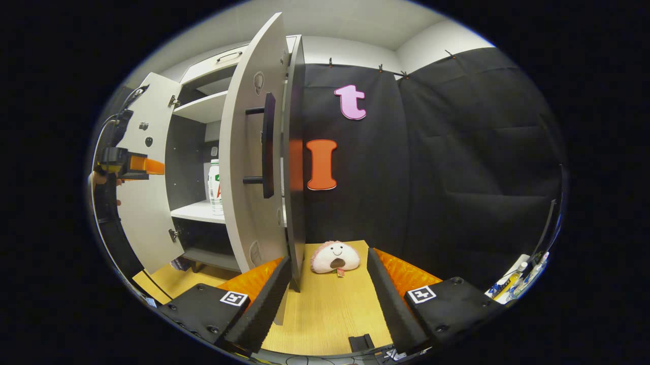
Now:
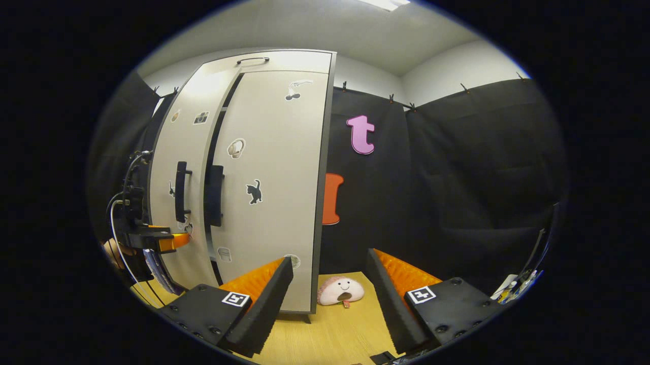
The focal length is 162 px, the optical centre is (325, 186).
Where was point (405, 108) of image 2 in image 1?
[397, 76]
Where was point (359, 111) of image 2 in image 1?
[347, 82]
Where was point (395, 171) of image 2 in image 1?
[391, 134]
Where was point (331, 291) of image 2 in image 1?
[324, 257]
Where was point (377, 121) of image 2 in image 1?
[367, 89]
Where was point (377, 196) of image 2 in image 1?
[373, 160]
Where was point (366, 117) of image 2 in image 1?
[355, 86]
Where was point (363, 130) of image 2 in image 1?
[353, 98]
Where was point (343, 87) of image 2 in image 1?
[329, 63]
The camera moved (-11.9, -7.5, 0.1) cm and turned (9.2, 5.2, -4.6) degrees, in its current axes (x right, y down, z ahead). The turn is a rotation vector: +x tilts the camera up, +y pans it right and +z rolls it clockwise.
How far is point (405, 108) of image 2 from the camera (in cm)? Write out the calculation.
In image 1: (397, 76)
Lens distortion: too large to triangulate
Depth ~ 117.8 cm
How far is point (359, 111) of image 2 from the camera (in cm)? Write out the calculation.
In image 1: (347, 82)
Lens distortion: too large to triangulate
Depth ~ 106.3 cm
